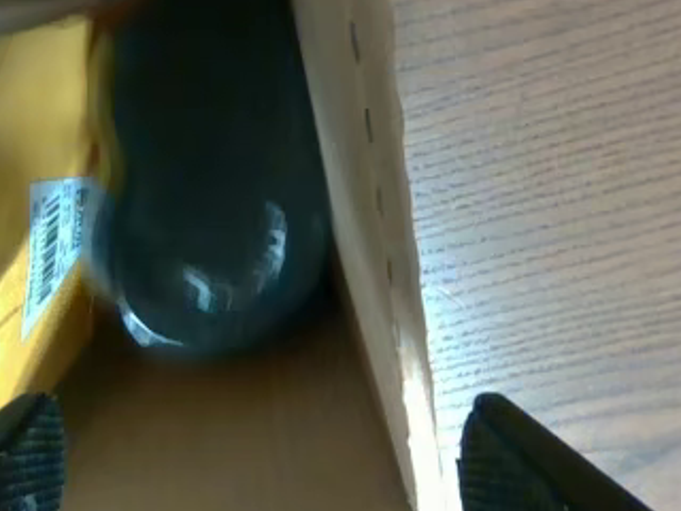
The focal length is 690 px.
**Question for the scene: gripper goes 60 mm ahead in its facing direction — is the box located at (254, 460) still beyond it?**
no

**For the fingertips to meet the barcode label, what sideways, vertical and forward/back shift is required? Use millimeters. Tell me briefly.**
34 mm to the left, 17 mm up and 38 mm forward in the hand's frame.

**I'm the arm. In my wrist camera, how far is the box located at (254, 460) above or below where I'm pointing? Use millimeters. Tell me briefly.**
Roughly 34 mm down.

